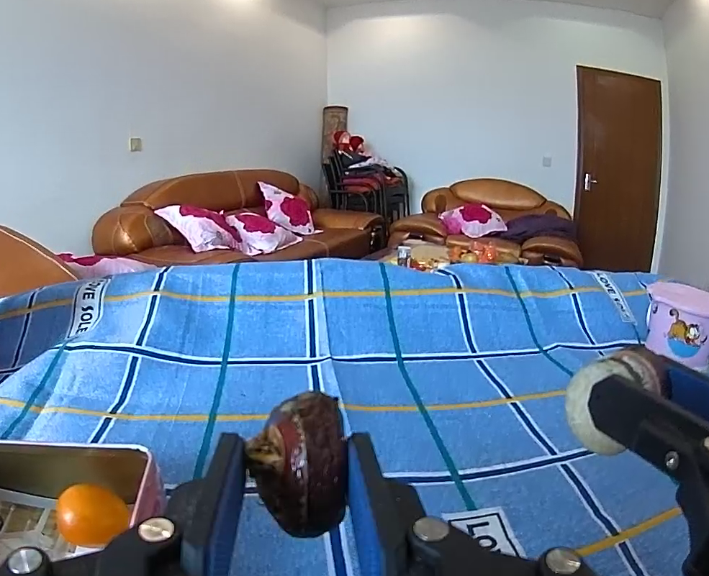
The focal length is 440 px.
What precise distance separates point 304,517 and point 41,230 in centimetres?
247.2

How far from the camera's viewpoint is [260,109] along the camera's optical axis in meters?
3.497

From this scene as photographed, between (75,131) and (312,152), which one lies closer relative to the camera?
(75,131)

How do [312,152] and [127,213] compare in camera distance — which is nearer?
[127,213]

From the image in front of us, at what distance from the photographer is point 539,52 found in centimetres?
358.5

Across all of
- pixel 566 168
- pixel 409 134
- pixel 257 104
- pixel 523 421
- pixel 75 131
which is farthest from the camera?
pixel 409 134

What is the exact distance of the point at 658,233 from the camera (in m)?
3.533

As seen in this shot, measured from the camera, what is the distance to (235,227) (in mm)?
2495

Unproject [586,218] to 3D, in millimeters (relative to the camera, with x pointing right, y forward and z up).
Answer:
(2236, 3782, 709)

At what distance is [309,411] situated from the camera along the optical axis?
0.115 m

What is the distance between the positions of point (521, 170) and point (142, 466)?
4287mm

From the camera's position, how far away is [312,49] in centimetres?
408.2

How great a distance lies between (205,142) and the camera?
2983 millimetres

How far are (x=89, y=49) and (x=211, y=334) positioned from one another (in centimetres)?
256.3

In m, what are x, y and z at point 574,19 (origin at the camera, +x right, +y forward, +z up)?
(2.241, 3.352, 2.677)

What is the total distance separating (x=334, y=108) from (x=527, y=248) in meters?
2.574

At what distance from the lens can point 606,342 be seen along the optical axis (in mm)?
439

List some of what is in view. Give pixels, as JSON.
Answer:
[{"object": "dark brown water chestnut", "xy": [304, 472]}]
